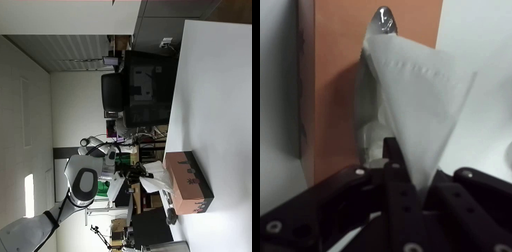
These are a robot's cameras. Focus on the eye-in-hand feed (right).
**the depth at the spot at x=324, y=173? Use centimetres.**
approximately 24.1 cm

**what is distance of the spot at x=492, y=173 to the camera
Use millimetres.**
approximately 544 mm

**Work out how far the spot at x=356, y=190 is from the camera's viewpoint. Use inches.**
approximately 4.5 in

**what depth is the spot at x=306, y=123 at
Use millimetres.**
approximately 271 mm

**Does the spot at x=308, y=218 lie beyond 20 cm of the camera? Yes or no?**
no

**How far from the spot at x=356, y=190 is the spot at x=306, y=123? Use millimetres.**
approximately 177 mm

